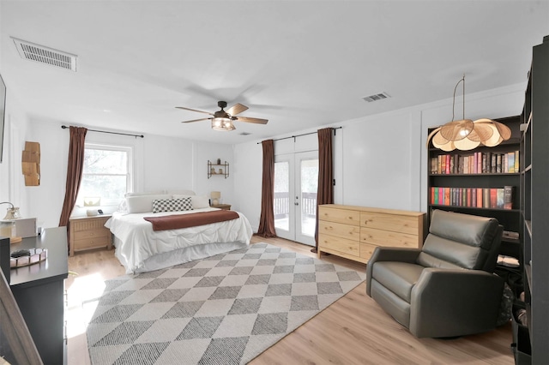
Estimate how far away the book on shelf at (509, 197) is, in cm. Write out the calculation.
Endpoints: (509, 185), (509, 209)
Actual size ~ 26.1 cm
Size in pixels = 209 - 185 = 24 px
Focal length ~ 250 px
Depth = focal length * actual size / size in pixels = 250 * 26.1 / 24 = 271.9 cm
